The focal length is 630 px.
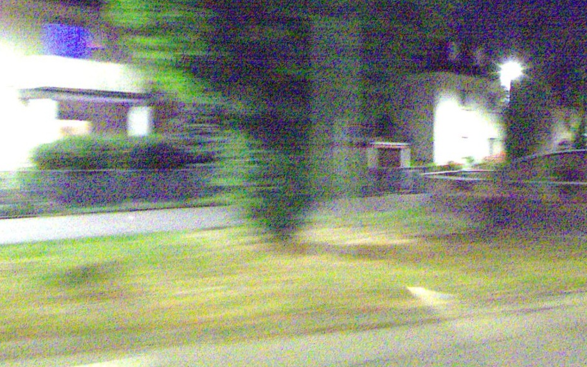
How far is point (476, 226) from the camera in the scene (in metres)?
10.9

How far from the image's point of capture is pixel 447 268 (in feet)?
22.9

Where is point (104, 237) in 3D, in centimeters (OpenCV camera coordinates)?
(-271, 75, 898)

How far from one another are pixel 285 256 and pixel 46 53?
493 inches

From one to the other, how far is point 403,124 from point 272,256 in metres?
31.9

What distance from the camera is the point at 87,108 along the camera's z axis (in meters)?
20.0

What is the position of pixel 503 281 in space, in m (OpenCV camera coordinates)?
(2.09, 0.94, 6.49)

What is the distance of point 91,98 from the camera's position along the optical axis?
20148 millimetres

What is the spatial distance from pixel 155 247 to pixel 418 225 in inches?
203

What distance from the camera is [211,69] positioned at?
9.27 meters

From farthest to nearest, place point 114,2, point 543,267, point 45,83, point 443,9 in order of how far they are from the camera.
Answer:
point 45,83 → point 114,2 → point 443,9 → point 543,267

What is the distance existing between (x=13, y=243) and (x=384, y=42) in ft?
18.1

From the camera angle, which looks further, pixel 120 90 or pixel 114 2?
pixel 120 90

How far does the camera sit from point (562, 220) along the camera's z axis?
35.7 ft

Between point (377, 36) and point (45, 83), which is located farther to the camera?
point (45, 83)

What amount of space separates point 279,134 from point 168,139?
33.3ft

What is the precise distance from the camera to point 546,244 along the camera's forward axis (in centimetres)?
916

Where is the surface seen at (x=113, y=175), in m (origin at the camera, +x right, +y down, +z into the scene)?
(-5.10, -0.23, 17.63)

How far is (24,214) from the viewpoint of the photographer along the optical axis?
44.6 feet

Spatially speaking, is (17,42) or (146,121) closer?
(17,42)

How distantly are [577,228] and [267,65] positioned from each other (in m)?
5.75

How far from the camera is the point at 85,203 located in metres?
16.2

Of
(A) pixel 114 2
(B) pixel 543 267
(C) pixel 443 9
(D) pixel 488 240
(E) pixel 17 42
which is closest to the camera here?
(B) pixel 543 267
